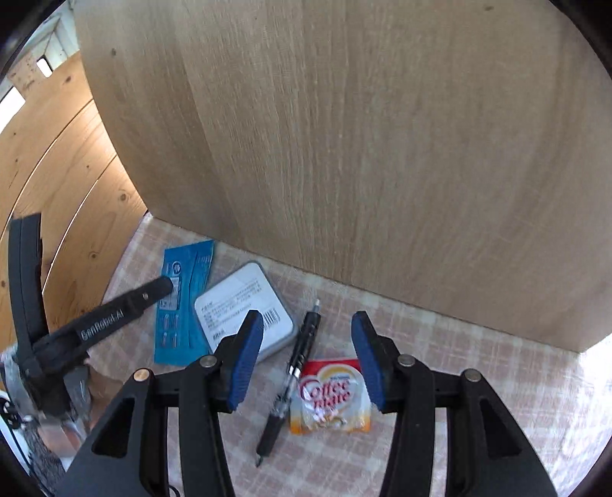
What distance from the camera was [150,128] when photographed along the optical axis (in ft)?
0.40

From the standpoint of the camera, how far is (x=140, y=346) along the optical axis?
0.604 ft

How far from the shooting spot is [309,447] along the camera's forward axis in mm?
129

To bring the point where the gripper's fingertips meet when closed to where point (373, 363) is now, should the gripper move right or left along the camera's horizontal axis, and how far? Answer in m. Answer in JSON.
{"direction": "right", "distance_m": 0.024}

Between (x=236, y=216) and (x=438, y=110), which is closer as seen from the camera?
(x=438, y=110)

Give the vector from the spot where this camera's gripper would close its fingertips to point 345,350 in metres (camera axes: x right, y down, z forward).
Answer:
(0.026, 0.031, 0.028)

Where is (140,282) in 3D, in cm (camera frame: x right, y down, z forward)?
(-18.5, 3.1, 21.6)

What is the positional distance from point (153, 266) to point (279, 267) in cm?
14.9

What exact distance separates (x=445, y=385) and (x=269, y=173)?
0.418 ft

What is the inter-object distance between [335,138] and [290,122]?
21mm

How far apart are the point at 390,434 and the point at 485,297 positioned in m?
0.12

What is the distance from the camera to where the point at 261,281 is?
0.17 metres

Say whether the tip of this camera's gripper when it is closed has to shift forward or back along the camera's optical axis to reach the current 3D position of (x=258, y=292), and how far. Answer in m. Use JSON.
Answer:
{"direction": "forward", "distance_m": 0.032}

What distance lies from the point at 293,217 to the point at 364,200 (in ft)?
0.16

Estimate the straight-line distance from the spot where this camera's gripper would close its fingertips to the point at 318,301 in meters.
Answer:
0.05

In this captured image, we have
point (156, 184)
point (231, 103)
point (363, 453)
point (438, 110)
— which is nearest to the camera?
point (438, 110)

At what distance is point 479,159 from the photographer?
0.07m

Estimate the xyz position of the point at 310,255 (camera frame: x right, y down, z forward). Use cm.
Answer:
(0.3, 0.1, 16.9)

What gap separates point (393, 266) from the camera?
0.14 metres

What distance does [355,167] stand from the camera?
3.87 inches

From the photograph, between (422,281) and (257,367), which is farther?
(257,367)

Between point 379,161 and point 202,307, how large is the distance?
15.2cm

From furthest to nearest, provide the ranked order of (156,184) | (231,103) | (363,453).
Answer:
(156,184)
(363,453)
(231,103)

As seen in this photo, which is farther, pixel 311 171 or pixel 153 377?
pixel 311 171

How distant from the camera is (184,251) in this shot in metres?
0.22

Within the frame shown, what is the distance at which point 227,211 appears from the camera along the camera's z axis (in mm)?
169

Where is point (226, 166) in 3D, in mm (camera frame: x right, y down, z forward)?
(-48, -53, 130)
